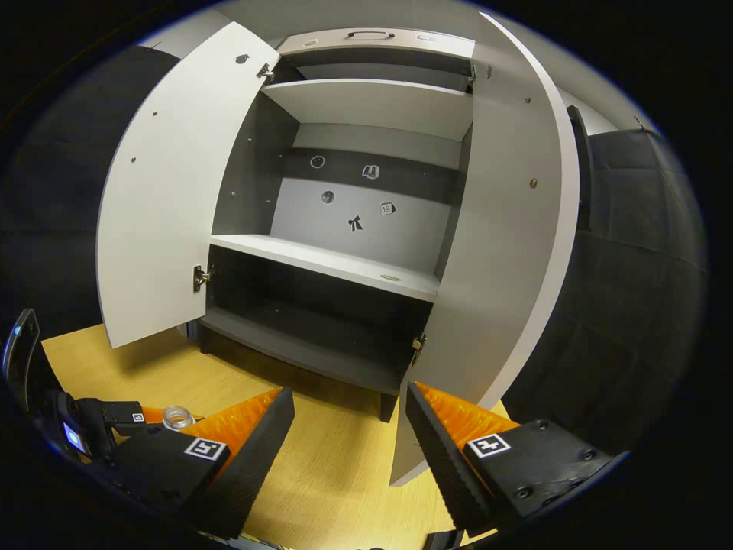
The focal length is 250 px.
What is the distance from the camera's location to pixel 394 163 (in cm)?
60.5

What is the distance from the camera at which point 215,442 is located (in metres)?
0.060

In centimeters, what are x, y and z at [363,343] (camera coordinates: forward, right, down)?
(62.8, -0.7, 20.7)

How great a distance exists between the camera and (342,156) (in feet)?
2.046

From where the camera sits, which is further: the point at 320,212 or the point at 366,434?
the point at 320,212

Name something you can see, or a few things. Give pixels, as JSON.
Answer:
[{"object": "wooden tabletop", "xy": [321, 473]}]

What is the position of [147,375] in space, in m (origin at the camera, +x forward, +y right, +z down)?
(0.343, -0.498, 0.263)

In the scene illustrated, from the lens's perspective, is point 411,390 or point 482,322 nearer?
point 411,390

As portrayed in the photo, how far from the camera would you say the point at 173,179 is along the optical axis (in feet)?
0.959

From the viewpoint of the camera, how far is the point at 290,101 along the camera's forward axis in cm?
47.8

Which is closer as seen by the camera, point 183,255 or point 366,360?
point 183,255

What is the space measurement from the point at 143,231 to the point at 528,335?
0.500 metres

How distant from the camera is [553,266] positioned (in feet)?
0.366

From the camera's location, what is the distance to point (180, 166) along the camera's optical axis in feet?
0.964

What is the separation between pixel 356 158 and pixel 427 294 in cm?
48.1

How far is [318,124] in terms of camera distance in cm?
61.7

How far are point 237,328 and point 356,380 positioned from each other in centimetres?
31.9

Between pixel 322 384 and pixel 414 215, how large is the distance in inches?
21.56
